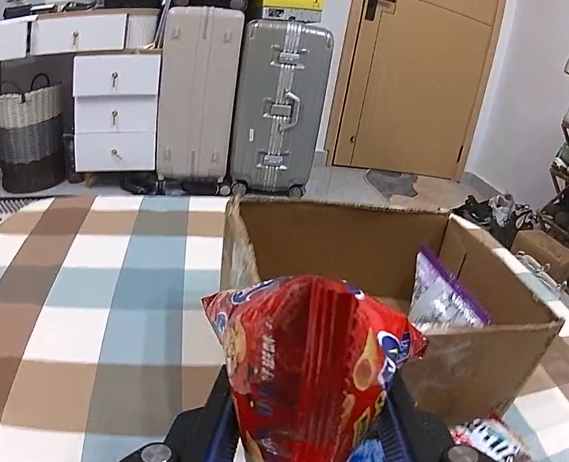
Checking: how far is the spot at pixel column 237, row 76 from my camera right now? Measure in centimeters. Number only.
185.5
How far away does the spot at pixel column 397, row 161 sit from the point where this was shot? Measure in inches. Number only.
121.4
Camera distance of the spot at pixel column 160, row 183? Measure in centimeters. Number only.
205.8
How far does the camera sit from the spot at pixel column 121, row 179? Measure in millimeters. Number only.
2104
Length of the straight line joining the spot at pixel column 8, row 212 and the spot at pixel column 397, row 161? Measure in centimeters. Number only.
269.5
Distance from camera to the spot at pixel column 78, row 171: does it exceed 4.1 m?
No
